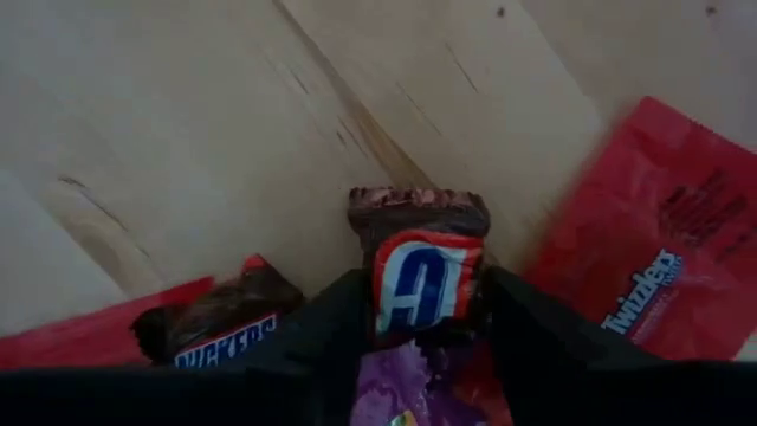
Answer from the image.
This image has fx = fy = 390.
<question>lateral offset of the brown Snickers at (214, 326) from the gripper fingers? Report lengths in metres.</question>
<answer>The arm's lateral step to align the jaws with the brown Snickers at (214, 326) is 0.057 metres to the left.</answer>
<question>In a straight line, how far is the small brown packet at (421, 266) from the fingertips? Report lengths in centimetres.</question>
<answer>Distance from the claw tips to the small brown packet at (421, 266) is estimated at 1.7 centimetres.</answer>
